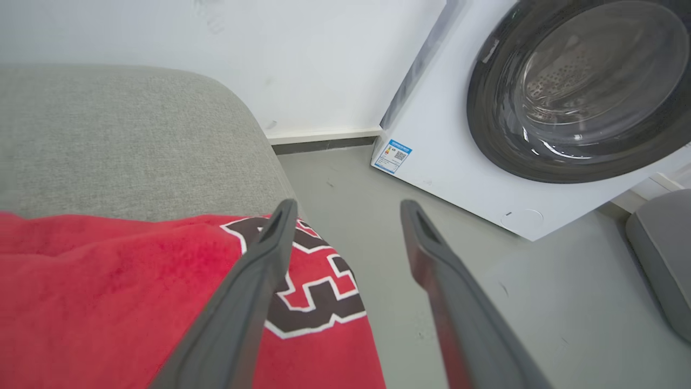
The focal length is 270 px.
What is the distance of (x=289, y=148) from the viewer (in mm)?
730

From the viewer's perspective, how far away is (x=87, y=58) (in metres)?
0.37

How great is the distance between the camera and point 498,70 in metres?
0.49

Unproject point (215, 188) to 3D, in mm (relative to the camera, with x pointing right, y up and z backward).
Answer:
(-100, 2, -203)

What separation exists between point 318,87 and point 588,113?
1.855 feet

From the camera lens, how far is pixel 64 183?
15.7 centimetres

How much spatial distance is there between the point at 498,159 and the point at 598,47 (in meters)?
0.26

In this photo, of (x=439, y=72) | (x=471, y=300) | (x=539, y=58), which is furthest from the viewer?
(x=439, y=72)

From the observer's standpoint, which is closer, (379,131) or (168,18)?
(168,18)

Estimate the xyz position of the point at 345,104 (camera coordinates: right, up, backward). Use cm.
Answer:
(0.2, 22.8, -68.8)

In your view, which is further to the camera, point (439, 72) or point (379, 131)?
point (379, 131)

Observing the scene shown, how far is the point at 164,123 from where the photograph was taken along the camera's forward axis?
22.3cm

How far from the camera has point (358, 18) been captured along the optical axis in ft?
1.70

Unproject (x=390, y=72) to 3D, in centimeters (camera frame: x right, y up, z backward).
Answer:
(11.7, 30.2, -66.9)

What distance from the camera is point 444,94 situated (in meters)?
0.58

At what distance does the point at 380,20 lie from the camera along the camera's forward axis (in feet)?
1.77

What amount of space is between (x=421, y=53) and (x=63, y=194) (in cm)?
67.7

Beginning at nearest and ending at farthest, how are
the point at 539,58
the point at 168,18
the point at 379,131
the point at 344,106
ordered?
the point at 168,18 < the point at 539,58 < the point at 344,106 < the point at 379,131

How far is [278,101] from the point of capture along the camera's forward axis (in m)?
0.59

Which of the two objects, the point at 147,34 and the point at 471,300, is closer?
the point at 471,300

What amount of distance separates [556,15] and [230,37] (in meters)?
0.54

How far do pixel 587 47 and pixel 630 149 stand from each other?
23.2 cm

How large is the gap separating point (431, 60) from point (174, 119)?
50.8cm
